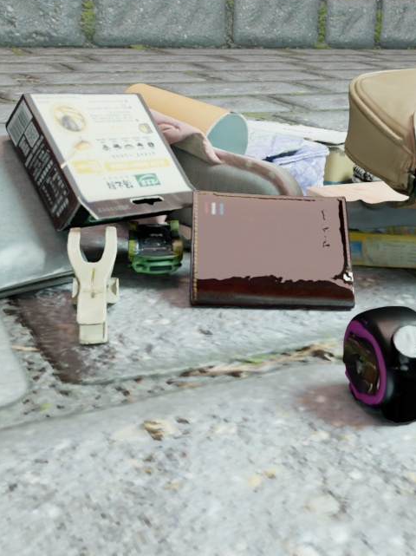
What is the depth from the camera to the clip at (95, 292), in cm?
54.5
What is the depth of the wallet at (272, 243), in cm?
60.0
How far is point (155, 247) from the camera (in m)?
0.618
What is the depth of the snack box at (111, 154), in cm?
62.9
